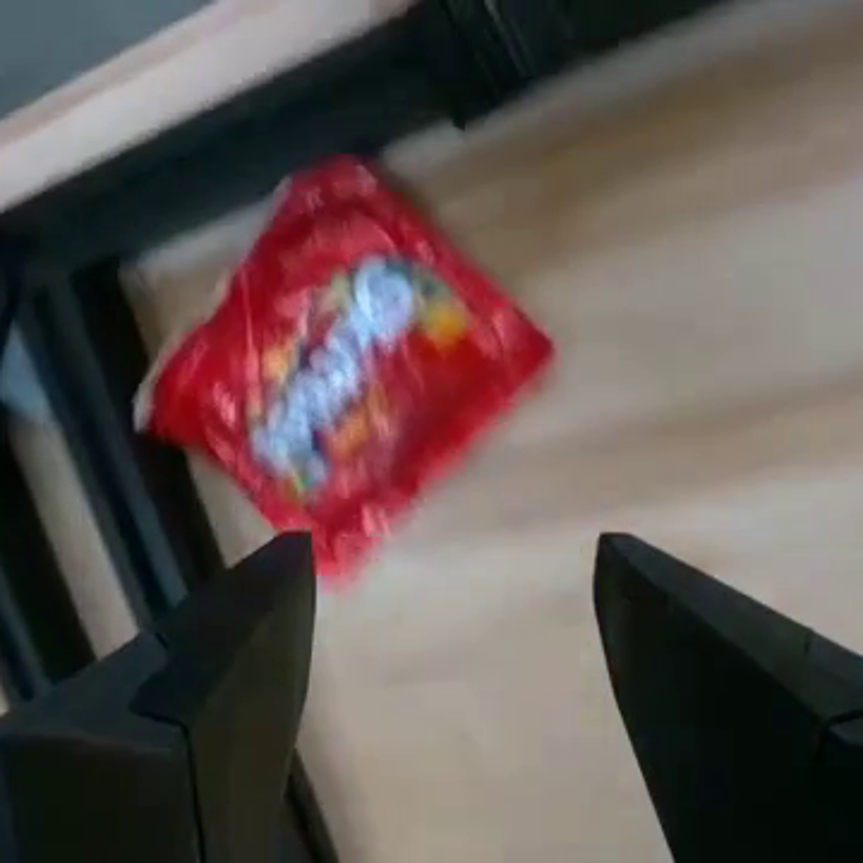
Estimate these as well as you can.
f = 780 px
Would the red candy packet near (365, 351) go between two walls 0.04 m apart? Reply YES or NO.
NO
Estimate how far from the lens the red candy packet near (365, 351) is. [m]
0.175
